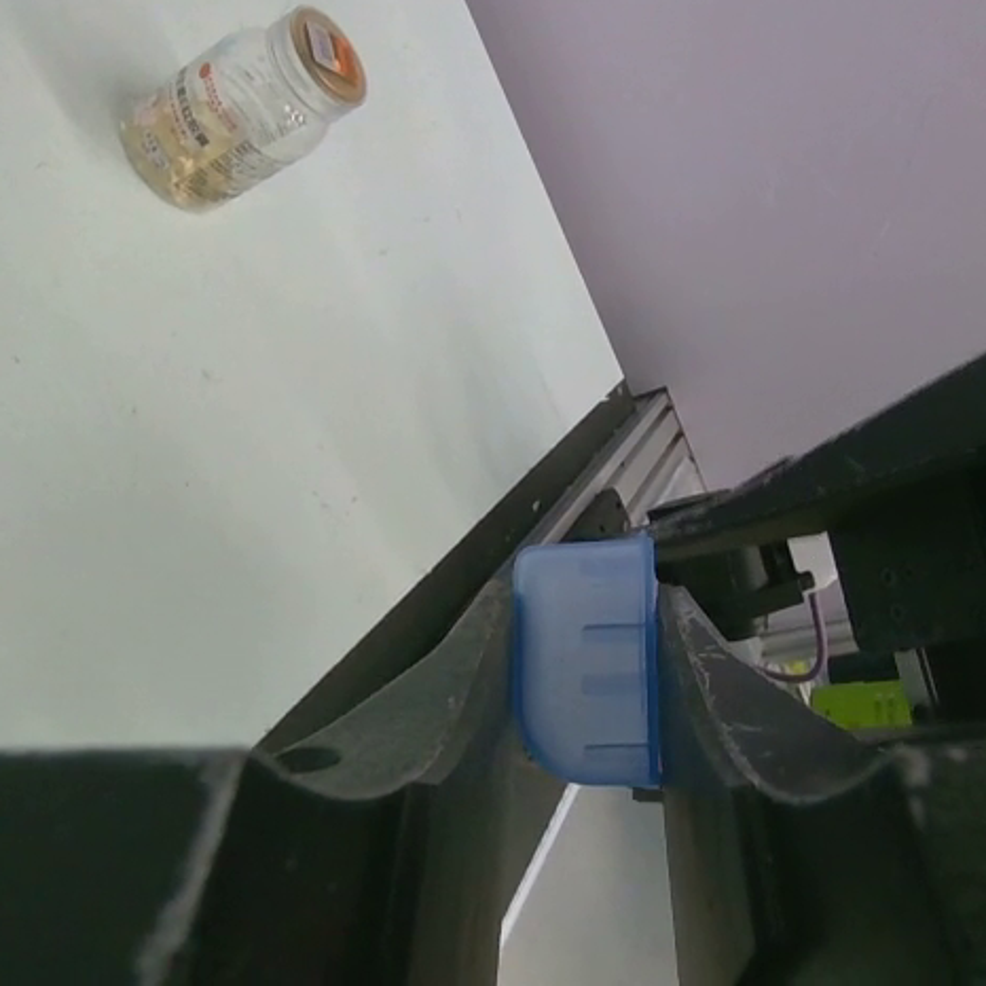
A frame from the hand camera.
The length of the round jar is what? 10.2 cm
